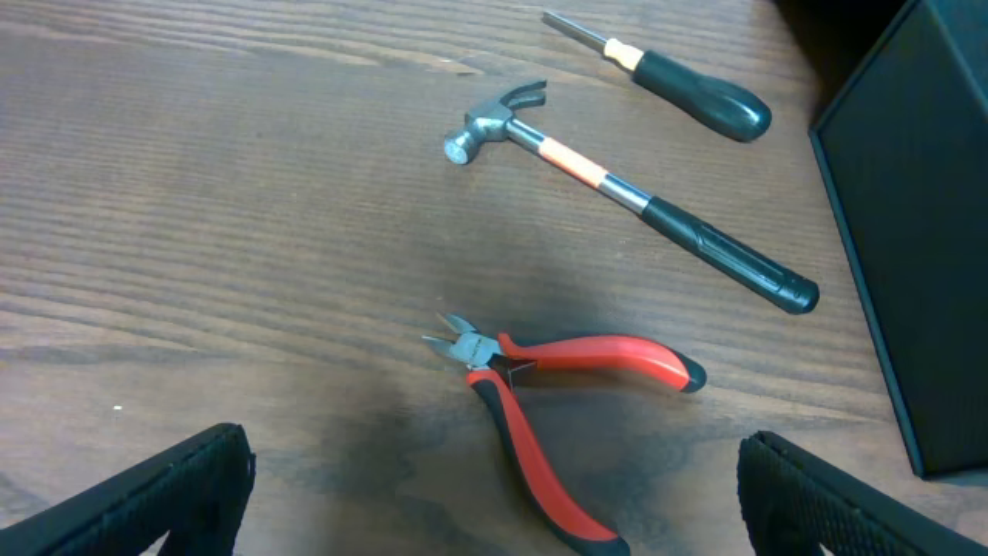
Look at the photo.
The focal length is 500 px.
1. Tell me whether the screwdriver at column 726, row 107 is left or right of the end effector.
Right.
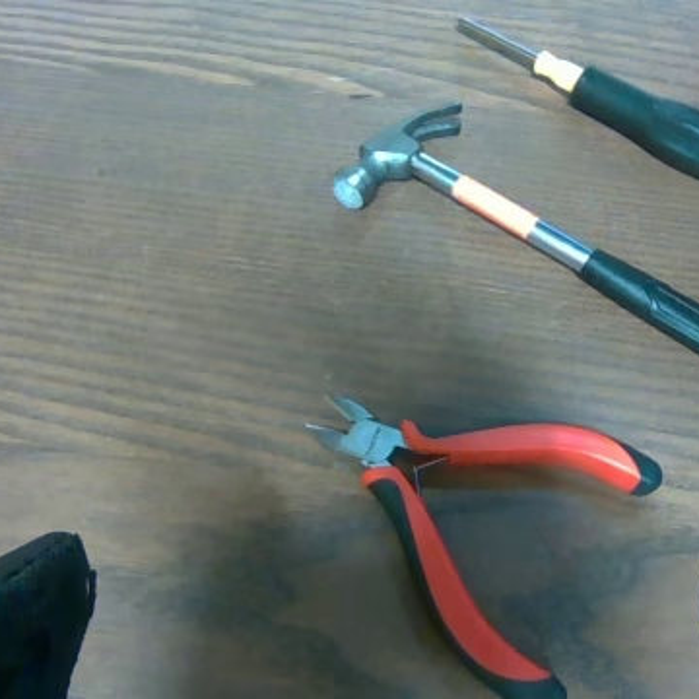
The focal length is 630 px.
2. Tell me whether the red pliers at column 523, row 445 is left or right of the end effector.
Right.
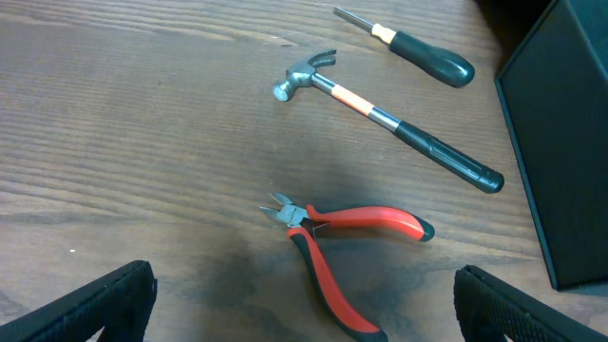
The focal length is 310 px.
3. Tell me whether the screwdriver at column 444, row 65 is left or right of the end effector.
Right.
